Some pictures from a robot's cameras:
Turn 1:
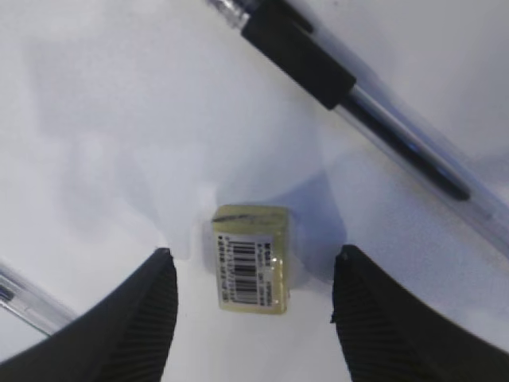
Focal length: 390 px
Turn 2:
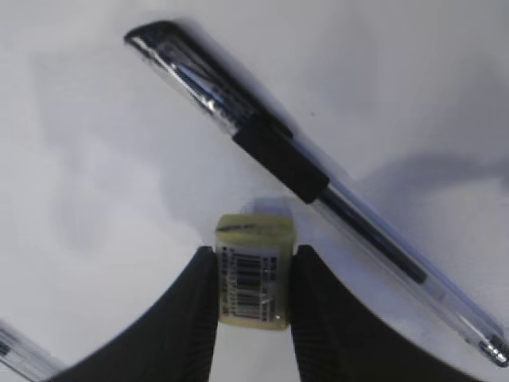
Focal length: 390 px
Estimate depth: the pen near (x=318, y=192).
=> The depth is 5in.
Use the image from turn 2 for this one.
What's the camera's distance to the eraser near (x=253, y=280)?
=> Close to 4in.
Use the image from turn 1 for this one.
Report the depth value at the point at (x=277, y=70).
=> It's 4in away.
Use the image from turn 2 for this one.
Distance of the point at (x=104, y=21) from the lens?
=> Estimated at 5in.
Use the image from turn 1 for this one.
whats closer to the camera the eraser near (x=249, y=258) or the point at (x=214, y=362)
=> That's the eraser near (x=249, y=258).
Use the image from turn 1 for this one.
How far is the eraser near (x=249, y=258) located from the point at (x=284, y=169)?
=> ~1in
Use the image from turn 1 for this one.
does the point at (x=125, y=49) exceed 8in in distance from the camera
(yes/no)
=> No.
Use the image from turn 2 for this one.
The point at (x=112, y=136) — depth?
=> Around 5in.
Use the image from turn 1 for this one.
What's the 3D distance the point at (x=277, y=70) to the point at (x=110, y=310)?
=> That's roughly 3in.
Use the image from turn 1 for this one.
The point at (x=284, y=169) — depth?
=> 5in from the camera.
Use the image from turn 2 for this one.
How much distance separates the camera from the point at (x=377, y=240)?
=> I'd estimate 5in.
